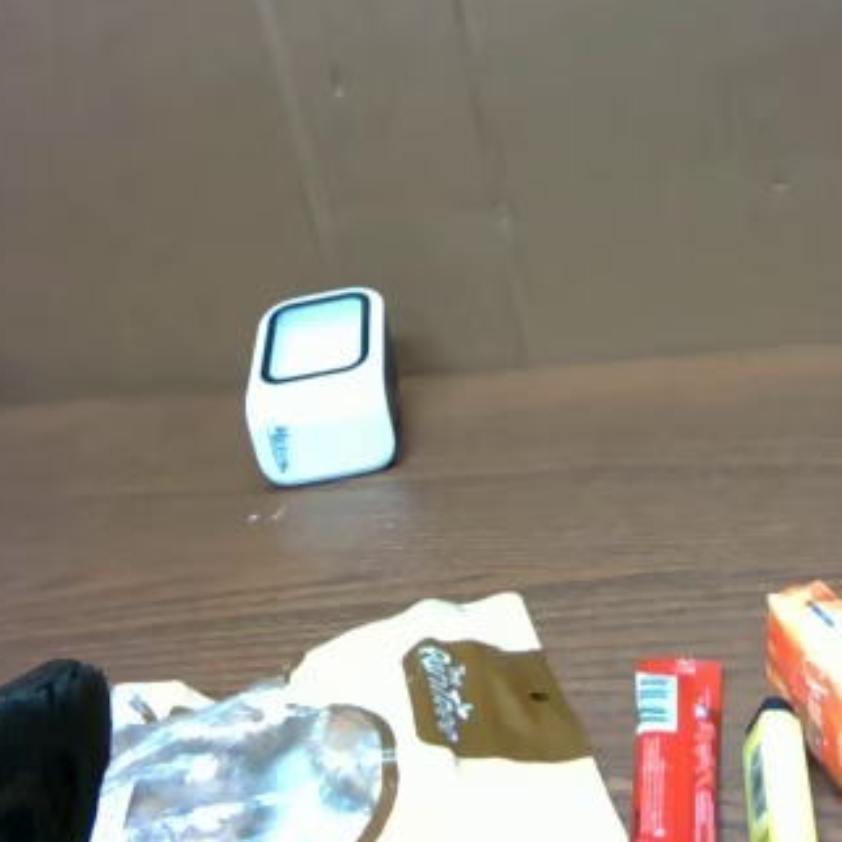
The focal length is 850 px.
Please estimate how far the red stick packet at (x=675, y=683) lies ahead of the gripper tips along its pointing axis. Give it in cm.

18.2 cm.

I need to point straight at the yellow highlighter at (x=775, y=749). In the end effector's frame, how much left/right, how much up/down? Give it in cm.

Right 8.3 cm / down 14.9 cm.

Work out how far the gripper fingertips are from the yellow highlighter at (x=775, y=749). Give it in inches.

8.5 in.

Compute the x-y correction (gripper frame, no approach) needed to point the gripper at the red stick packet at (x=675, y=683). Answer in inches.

Right 2.3 in / down 6.6 in.

